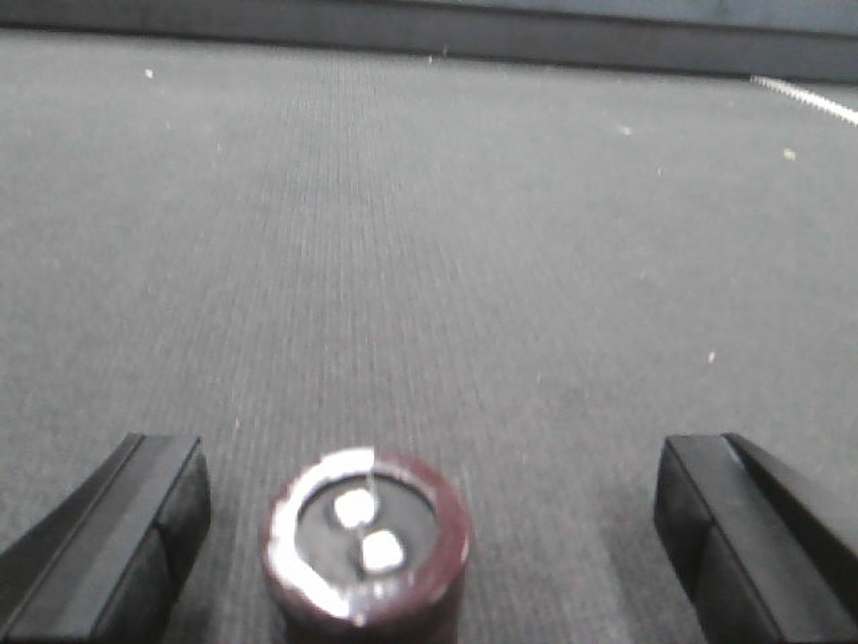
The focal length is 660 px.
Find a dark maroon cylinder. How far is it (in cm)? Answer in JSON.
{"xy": [366, 542], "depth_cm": 9.2}
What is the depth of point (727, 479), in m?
0.098
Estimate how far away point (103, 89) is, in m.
0.369
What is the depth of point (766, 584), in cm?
7.7
